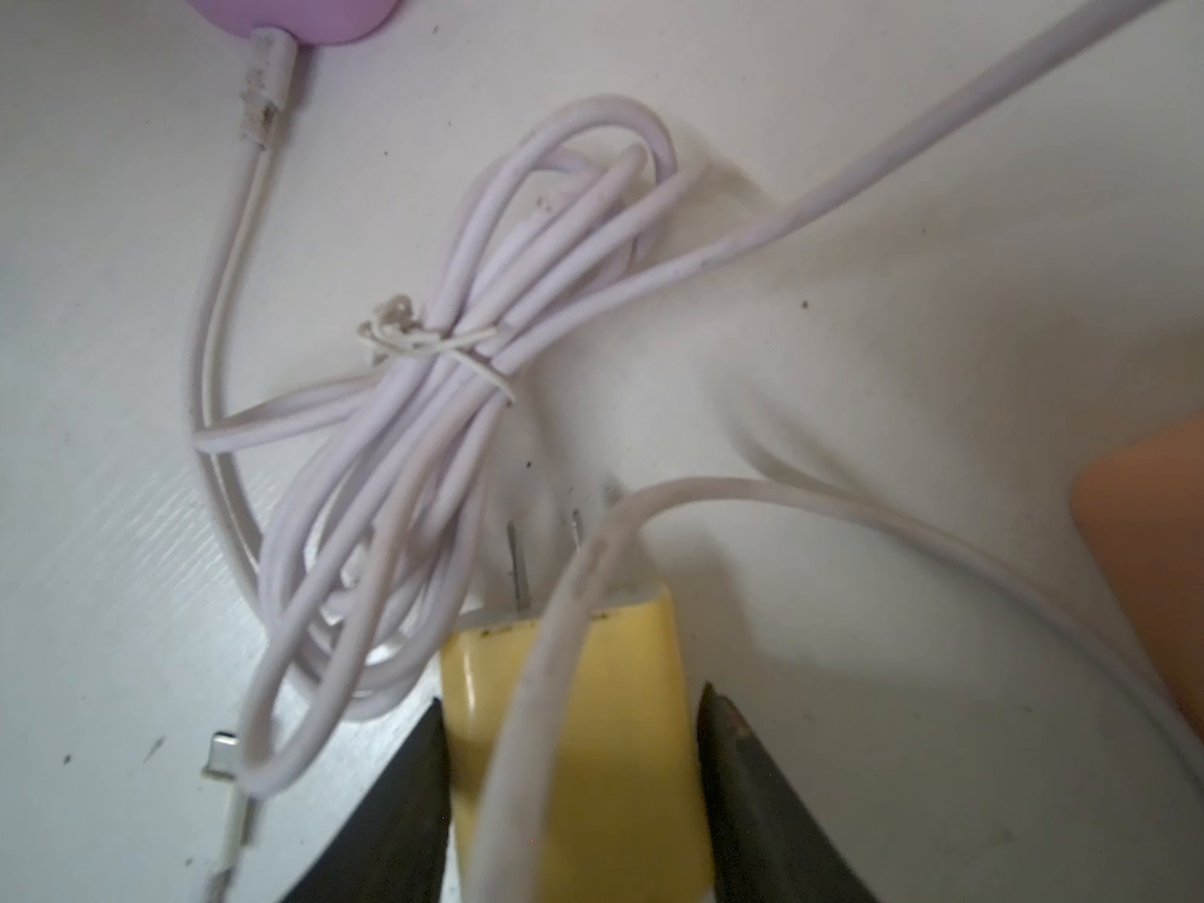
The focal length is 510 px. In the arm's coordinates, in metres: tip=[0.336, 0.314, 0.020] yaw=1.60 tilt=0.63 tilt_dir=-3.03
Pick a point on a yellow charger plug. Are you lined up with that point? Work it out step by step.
Yellow charger plug: at (626, 689)
Spot straight below the gripper: (574, 732)
Gap right in the picture ≈ 0.009 m
Gap up in the picture ≈ 0.012 m
Picture right, in the arm's axes = (cos(yaw), sin(yaw)) = (cos(1.60), sin(1.60)) = (-0.029, 1.000)
Picture up, in the arm's axes = (-sin(yaw), cos(yaw)) = (-1.000, -0.029)
Move = gap right × picture right + gap up × picture up = 0.009 × (-0.029, 1.000) + 0.012 × (-1.000, -0.029) = (-0.012, 0.009) m
New position = tip + move = (0.336, 0.314) + (-0.012, 0.009) = (0.324, 0.323) m
Length of the move = √((-0.012)² + 0.009²) = 0.015 m
Lined up (within 0.02 m)? 0.015 < 0.02, so yes
